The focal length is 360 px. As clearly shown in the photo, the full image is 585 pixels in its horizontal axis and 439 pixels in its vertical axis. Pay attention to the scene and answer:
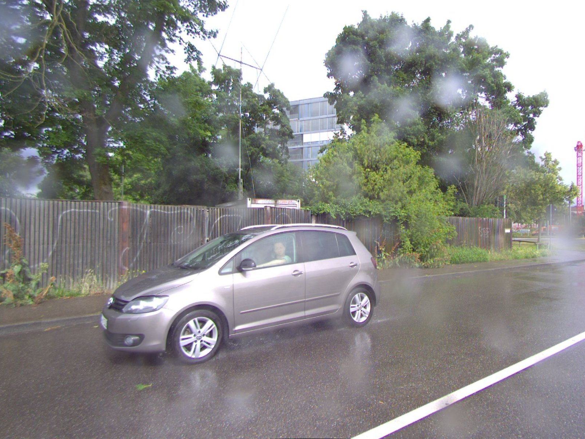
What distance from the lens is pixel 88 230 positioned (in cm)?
855

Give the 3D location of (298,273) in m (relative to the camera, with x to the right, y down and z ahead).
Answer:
(0.10, 0.73, 5.03)

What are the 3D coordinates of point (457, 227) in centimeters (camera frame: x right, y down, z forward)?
(794, 36, 1681)

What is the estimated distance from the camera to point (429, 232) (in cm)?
1479

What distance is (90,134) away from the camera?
644 inches

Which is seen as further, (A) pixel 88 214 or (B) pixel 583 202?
(B) pixel 583 202

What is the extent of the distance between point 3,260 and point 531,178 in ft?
133

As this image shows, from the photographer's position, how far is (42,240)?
8.07 meters

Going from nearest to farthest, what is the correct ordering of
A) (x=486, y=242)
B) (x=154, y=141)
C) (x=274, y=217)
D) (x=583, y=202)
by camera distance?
(x=274, y=217) → (x=154, y=141) → (x=486, y=242) → (x=583, y=202)

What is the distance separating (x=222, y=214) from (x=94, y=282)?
3.49 m

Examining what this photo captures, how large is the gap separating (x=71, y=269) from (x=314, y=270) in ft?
20.5

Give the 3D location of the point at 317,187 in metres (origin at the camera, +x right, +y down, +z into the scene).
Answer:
(1.21, -1.44, 16.75)

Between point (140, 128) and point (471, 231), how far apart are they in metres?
15.8

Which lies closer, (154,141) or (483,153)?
(154,141)

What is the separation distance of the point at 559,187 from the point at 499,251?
70.2ft

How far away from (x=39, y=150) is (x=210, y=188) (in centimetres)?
1593

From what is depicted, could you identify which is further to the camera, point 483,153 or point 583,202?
point 583,202

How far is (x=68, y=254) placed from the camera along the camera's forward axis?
8.36 m

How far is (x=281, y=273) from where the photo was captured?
4906 millimetres

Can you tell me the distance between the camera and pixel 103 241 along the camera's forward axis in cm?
877

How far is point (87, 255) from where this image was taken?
8570 mm

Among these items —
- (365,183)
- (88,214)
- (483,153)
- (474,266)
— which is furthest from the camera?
(483,153)

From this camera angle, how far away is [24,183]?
1701 cm
